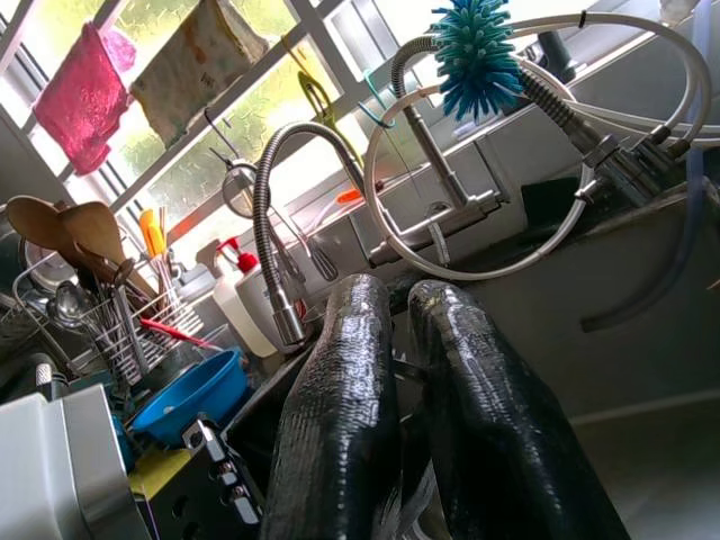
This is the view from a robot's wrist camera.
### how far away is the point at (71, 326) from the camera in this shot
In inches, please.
about 26.1 in

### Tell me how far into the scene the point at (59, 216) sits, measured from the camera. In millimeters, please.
about 619 mm

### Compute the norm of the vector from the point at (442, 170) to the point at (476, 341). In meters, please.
about 0.449 m

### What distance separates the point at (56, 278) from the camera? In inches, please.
about 27.3 in

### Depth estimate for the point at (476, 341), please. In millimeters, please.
about 70 mm

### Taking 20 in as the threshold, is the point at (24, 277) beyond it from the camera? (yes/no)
yes

